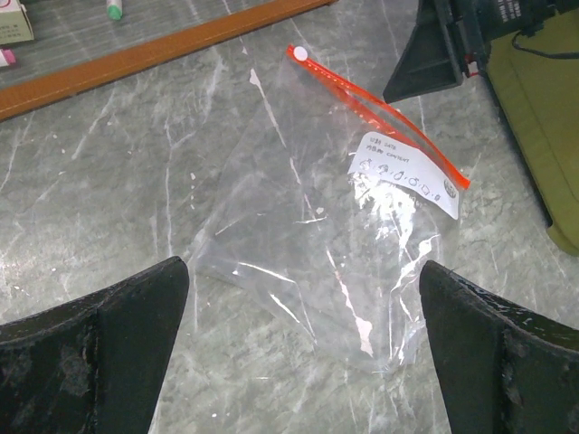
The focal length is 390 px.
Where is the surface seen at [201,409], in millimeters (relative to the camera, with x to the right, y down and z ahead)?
(-70, 155, 317)

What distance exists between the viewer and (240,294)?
0.354 metres

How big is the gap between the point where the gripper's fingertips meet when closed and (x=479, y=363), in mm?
75

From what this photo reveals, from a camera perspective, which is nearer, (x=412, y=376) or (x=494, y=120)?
(x=412, y=376)

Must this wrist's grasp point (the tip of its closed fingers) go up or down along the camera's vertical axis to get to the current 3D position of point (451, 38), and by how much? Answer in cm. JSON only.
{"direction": "up", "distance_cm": 16.9}

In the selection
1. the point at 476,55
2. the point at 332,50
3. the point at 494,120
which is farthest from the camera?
the point at 494,120

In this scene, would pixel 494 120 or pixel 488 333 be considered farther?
pixel 494 120

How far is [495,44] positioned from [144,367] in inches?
22.02

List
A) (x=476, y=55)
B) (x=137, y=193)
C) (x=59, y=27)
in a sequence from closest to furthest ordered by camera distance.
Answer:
1. (x=476, y=55)
2. (x=137, y=193)
3. (x=59, y=27)

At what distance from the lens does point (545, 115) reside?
1.437ft

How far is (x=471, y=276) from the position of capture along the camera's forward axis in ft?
1.396

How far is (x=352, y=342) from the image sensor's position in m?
0.366

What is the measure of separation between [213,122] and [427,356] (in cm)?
32.0

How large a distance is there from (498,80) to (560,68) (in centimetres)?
9.6

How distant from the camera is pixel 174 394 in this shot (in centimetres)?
31.5

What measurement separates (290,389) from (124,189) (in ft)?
0.753

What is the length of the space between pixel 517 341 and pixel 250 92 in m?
0.395

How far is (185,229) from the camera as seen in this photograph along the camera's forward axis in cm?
36.1

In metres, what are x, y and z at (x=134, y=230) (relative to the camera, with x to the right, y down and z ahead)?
(-0.134, 0.011, 0.349)

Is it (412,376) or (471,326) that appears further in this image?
(412,376)

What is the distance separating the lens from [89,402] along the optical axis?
0.089 m

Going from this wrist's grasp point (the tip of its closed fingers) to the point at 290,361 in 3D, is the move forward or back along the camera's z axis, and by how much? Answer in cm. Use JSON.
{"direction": "forward", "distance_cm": 19.7}

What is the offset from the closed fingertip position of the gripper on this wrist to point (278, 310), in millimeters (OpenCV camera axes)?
(-15, 67, 209)

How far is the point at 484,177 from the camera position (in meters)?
0.478

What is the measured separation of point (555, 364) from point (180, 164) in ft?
1.177

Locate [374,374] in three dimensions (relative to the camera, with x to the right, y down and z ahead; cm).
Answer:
(8.0, 14.9, 36.1)

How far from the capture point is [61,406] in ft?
0.260
